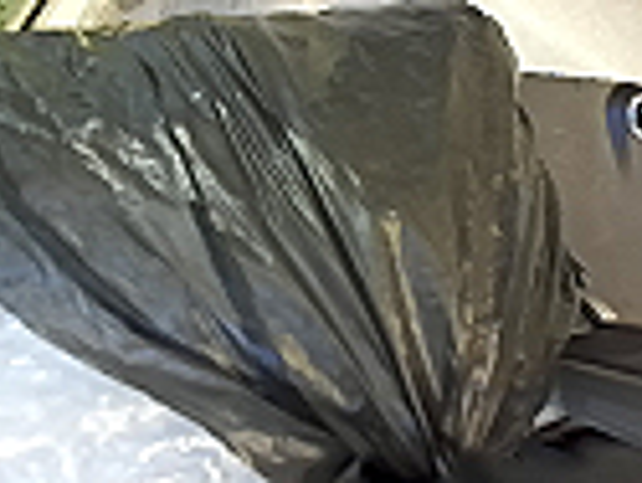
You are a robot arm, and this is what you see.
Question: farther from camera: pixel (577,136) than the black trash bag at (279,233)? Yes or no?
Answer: Yes.

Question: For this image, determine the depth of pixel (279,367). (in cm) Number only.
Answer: 12.6

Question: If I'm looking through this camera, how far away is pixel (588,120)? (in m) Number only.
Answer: 0.528

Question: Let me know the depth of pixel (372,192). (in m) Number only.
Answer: 0.127

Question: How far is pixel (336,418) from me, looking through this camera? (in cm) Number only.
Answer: 11.9

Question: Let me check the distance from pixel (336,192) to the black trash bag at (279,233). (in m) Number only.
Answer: 0.020

